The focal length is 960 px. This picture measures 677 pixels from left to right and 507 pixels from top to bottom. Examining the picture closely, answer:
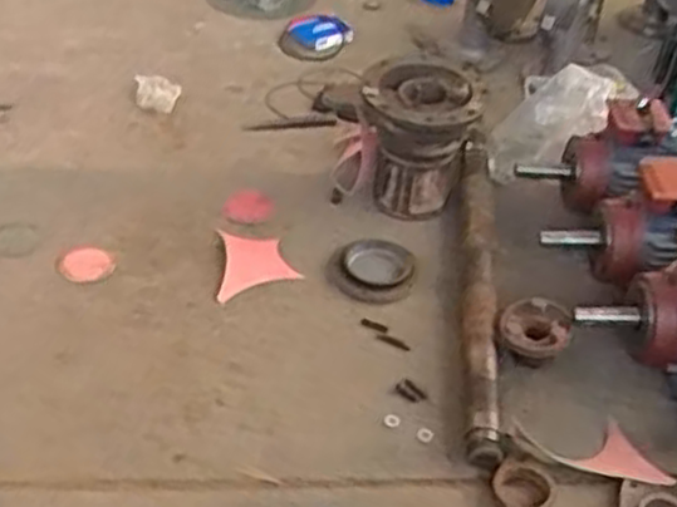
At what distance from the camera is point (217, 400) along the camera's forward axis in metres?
1.511

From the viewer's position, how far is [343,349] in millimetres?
1640

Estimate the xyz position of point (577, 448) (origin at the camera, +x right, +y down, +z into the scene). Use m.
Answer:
(0.372, 0.304, 1.497)

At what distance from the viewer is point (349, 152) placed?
1942 mm

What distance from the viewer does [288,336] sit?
163.2cm

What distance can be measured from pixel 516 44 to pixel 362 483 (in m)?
1.586

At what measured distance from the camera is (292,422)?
1.493m

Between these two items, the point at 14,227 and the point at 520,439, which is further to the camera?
the point at 14,227

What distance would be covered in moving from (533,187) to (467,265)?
0.386 m

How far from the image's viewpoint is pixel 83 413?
145.7 cm

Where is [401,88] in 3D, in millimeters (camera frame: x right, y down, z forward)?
(114, -300, 1747)

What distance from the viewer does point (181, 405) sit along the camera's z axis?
1501 millimetres

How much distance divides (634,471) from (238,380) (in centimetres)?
63.3

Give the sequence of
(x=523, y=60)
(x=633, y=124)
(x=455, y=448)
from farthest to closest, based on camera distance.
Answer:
(x=523, y=60) > (x=633, y=124) > (x=455, y=448)

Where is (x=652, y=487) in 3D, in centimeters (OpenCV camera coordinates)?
(47.5, 35.5, 145.5)

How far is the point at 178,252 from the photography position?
1.718m

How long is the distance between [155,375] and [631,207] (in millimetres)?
894

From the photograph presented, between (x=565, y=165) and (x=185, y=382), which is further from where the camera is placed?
(x=565, y=165)

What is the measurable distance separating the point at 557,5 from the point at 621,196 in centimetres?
90.0

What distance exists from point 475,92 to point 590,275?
0.410 meters

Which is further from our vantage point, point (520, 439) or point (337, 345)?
point (337, 345)

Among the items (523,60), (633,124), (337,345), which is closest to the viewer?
(337,345)

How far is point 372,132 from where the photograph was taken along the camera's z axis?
6.104 feet
